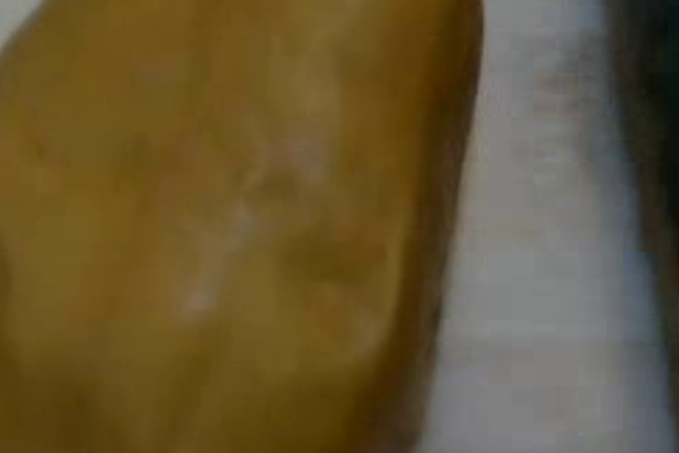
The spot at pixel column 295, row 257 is 0.047 metres above the table.
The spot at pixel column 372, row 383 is 0.035 metres above the table.
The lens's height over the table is 0.221 metres.
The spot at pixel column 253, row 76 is 0.053 metres above the table.
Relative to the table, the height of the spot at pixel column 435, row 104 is 0.034 metres.
